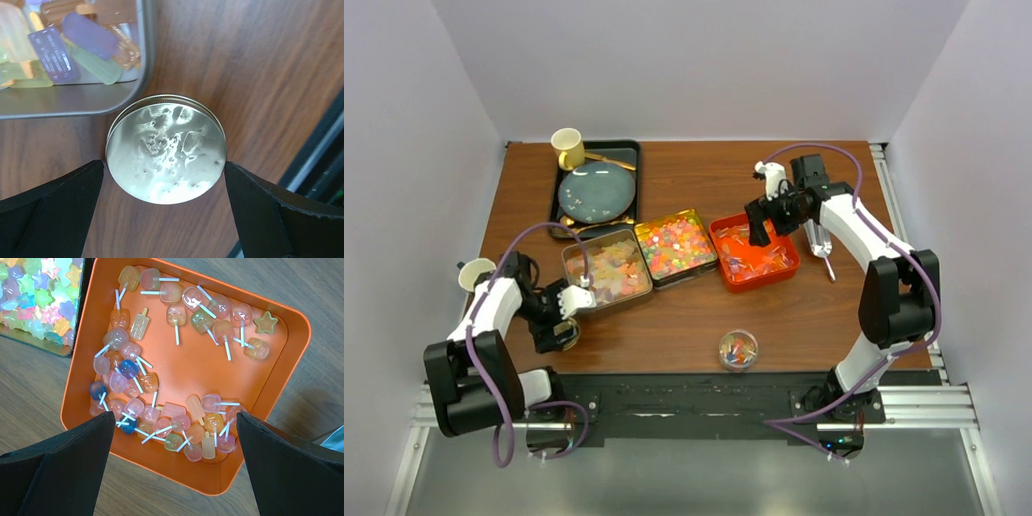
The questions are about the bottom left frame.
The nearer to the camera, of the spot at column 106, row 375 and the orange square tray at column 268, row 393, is the orange square tray at column 268, row 393.
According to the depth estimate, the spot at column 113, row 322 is 9.0 inches from the camera.
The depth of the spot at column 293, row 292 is 7.9 inches.
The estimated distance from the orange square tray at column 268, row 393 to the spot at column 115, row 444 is 6.5 inches.
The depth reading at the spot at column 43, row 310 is 9.3 inches.
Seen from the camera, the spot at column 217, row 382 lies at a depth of 9.2 inches.
